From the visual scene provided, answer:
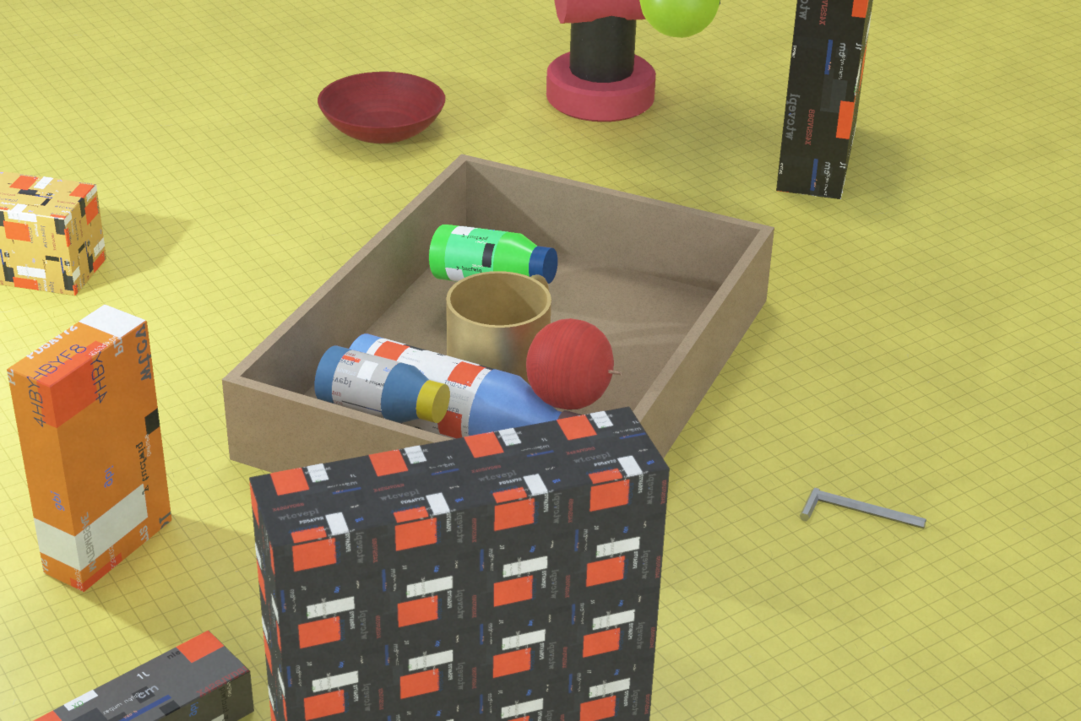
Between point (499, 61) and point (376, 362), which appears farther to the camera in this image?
point (499, 61)

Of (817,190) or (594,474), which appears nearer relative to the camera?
(594,474)

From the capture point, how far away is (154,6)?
2062mm

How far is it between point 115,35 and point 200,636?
1042 mm

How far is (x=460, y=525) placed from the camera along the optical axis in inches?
34.41

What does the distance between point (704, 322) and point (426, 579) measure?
55.6cm

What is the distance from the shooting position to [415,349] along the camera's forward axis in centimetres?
137.2

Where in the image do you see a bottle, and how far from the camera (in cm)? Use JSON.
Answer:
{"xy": [487, 253], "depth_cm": 146.7}

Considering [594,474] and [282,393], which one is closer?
[594,474]

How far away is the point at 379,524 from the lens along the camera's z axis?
85.7cm

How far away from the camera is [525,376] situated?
139.5 cm

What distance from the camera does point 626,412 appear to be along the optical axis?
937mm

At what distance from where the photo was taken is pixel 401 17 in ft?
6.728

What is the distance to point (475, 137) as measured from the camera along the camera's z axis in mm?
1806

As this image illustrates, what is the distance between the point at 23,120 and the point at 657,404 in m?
0.845

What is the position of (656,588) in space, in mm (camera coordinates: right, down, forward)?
(62, 122, 944)

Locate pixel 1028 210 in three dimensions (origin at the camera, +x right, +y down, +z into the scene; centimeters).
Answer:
(47.0, -14.5, 170.4)

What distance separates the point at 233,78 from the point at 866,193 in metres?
0.690
